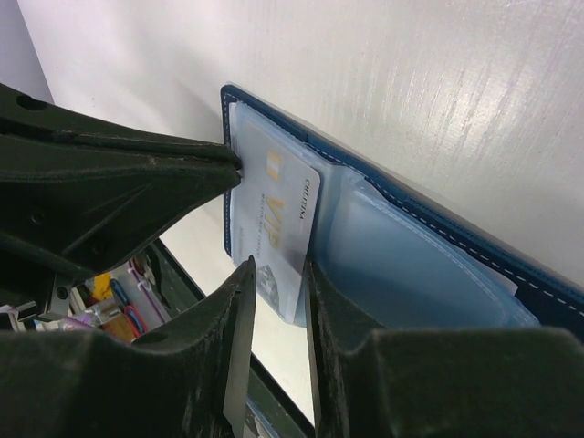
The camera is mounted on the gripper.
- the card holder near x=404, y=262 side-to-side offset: right by 4 centimetres
